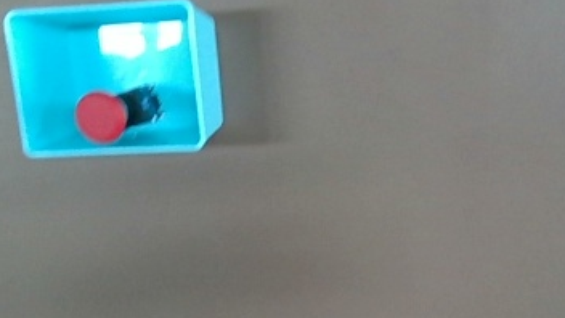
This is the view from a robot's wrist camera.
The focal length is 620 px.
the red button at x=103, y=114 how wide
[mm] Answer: About 37 mm across.
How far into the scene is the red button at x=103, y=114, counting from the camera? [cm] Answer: Maybe 44.9 cm.
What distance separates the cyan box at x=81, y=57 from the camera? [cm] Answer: It's 52.7 cm away.
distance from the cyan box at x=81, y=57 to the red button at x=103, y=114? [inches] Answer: Straight line: 4.3 in.
